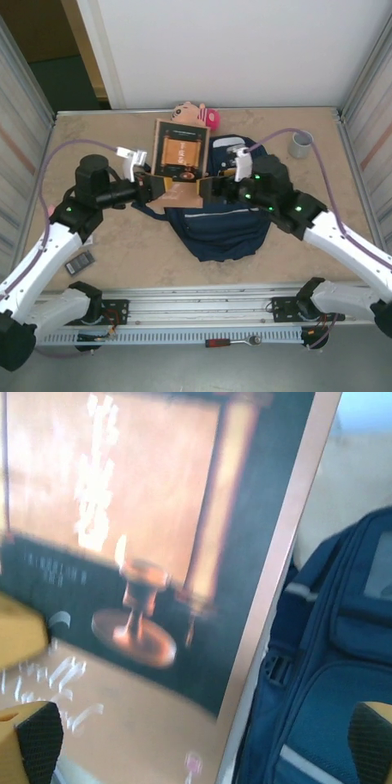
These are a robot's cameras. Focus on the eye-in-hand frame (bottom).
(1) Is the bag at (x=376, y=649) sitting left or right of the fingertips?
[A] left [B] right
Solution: B
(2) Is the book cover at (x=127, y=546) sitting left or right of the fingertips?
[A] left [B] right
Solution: A
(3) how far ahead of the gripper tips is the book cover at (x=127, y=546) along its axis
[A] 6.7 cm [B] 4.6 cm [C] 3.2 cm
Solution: B
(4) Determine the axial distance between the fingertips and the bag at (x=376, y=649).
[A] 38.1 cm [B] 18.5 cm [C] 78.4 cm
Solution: B
